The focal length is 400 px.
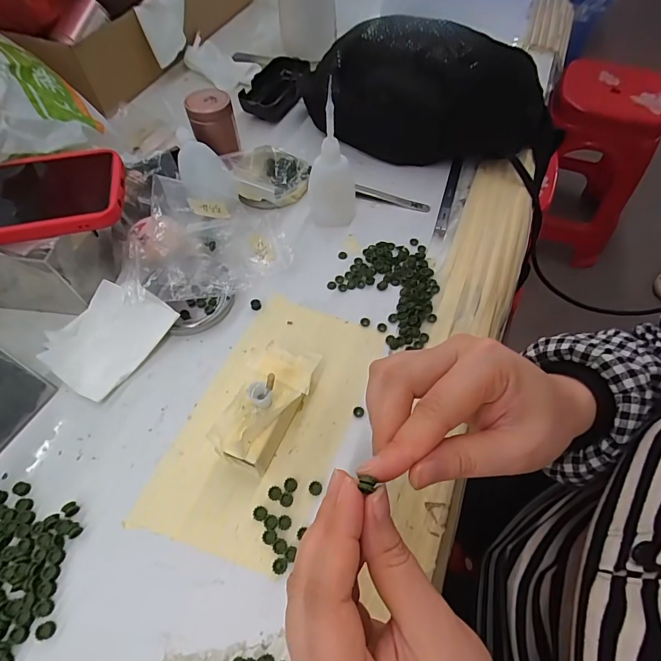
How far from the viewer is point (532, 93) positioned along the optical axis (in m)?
0.401

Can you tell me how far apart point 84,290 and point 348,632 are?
13.00 inches

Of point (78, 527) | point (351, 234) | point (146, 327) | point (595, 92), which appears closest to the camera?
point (78, 527)

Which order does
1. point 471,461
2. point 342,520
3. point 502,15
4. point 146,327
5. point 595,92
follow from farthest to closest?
point 595,92 > point 502,15 > point 146,327 > point 471,461 > point 342,520

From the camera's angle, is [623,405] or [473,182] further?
[473,182]

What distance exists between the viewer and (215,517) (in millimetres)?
257

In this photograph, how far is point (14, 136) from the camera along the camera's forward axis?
34.8 centimetres

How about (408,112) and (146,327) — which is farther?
(408,112)

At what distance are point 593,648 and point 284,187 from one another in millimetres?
397

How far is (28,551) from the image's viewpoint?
0.811 ft

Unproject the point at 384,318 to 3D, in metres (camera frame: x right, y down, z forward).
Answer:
(0.047, -0.009, 0.338)

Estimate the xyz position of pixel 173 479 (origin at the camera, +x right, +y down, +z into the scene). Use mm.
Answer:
(-106, 102, 271)

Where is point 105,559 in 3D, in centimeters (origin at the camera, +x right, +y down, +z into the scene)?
(-13.9, 14.2, 24.7)

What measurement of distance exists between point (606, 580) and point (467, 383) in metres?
0.126

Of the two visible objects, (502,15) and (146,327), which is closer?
(146,327)

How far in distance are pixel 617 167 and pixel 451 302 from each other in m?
1.175

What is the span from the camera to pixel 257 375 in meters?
0.277

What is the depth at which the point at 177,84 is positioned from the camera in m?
0.544

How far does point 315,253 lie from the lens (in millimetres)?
376

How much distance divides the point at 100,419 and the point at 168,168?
0.243m

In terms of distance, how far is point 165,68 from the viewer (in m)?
0.534

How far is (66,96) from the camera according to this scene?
395mm

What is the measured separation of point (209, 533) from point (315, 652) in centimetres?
14.0
